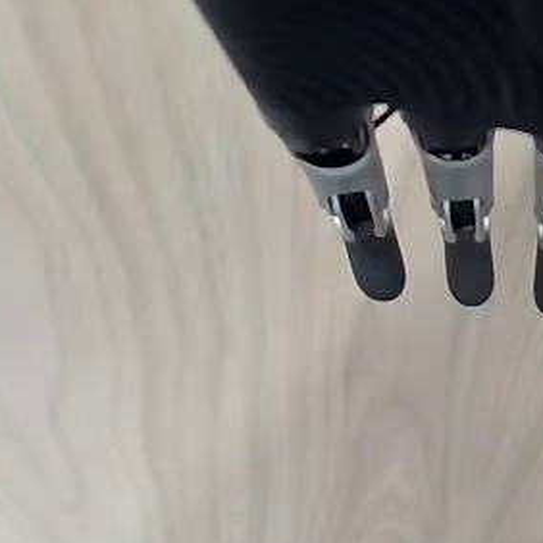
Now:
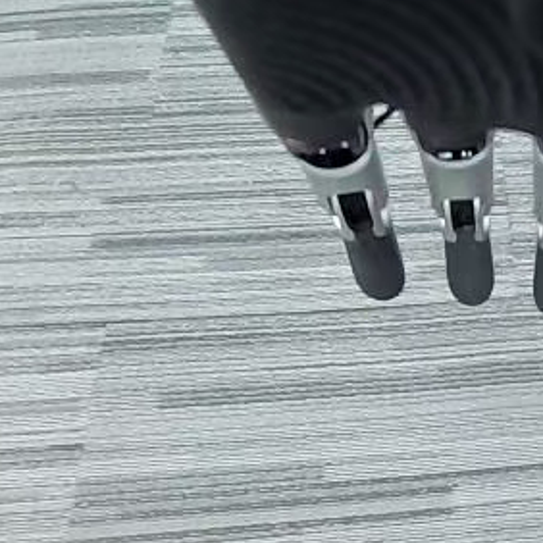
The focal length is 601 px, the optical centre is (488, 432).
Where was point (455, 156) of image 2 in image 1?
on the gripper
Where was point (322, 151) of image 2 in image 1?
on the gripper
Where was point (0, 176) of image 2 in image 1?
out of view
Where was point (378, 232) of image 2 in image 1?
on the gripper
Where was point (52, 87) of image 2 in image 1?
out of view
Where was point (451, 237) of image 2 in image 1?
on the gripper
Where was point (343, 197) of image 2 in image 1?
on the gripper
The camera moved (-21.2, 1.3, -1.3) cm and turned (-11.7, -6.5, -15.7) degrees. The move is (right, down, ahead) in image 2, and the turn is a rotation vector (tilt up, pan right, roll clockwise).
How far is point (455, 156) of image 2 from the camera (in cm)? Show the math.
Same point in image 1: it moves with the camera, so can't triangulate
Depth by eye: about 13.7 cm
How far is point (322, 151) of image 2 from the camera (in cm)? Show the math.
Same point in image 1: it moves with the camera, so can't triangulate
Depth by eye: about 11.0 cm
